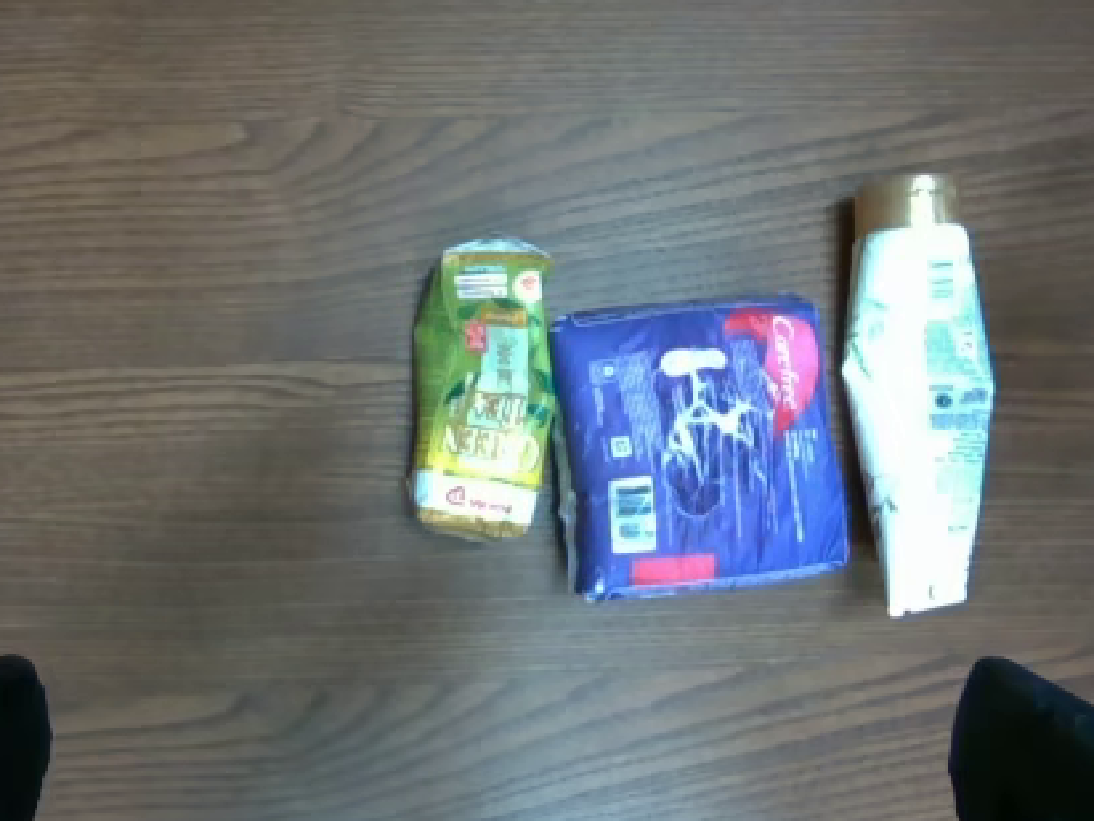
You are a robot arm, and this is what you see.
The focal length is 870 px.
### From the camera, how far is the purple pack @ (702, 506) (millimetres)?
377 millimetres

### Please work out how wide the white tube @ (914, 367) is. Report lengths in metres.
0.066 metres

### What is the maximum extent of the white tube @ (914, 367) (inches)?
8.0 inches

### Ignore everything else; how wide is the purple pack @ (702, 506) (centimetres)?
12.1 centimetres

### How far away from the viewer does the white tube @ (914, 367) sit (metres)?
0.412 metres

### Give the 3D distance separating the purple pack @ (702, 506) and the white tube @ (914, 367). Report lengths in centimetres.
13.2 centimetres

